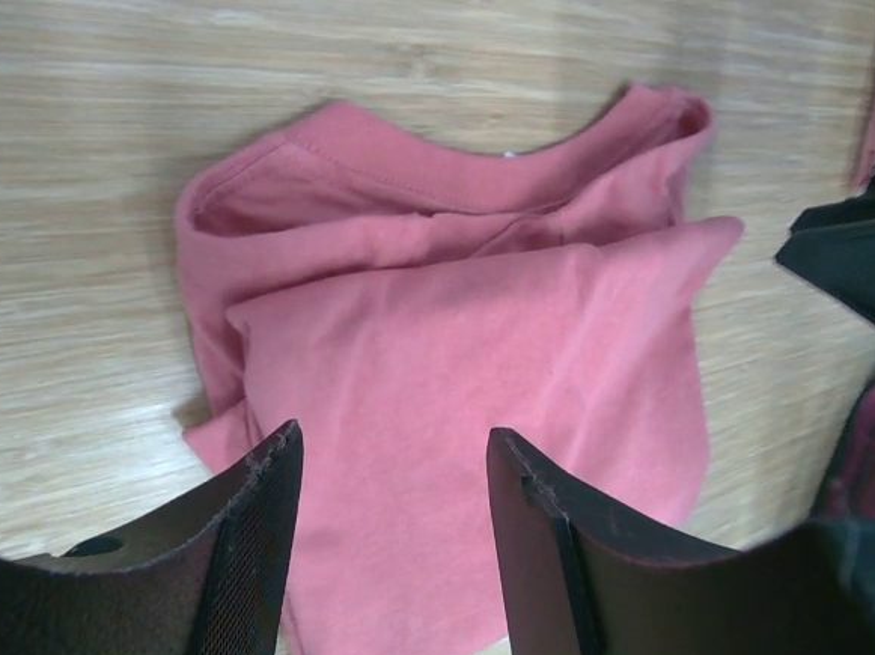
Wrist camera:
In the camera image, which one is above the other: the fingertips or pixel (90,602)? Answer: the fingertips
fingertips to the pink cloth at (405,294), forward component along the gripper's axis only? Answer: approx. 7 centimeters
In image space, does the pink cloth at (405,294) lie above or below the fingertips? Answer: above
